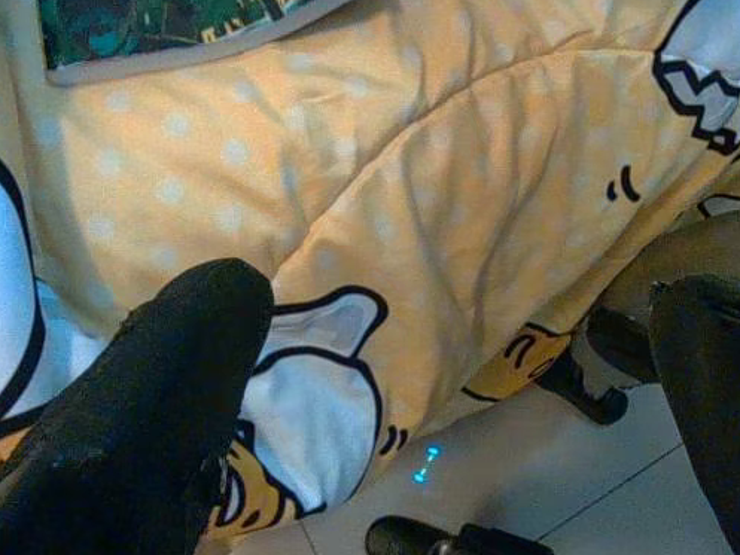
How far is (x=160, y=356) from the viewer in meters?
0.07

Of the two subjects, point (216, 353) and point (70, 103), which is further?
point (70, 103)

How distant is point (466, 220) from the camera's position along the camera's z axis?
30.0cm

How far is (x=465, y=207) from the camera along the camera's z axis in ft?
0.97

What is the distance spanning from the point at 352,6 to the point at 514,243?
154mm

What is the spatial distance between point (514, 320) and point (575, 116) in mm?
148

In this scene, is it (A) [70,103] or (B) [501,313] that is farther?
(B) [501,313]

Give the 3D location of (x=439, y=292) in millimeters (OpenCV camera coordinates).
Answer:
(36, 8, 315)

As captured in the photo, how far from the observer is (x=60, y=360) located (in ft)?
0.76

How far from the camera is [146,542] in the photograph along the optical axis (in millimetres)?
68

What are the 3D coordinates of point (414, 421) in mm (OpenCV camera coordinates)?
(27, 88, 374)

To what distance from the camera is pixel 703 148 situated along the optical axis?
13.64 inches

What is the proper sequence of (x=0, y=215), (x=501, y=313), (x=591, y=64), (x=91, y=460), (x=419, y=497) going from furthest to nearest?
(x=419, y=497)
(x=501, y=313)
(x=591, y=64)
(x=0, y=215)
(x=91, y=460)

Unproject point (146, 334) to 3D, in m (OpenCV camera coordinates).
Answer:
(-0.027, 0.007, 0.075)

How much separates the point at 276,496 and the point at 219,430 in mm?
237

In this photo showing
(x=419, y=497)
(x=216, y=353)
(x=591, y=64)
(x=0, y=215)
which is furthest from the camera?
(x=419, y=497)

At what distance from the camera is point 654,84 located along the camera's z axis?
0.31 meters

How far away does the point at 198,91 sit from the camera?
254 millimetres

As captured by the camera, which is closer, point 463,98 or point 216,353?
point 216,353

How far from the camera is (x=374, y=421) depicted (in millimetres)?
349

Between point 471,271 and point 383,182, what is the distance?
0.279ft

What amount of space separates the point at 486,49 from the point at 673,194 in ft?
0.65

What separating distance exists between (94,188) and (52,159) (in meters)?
0.02
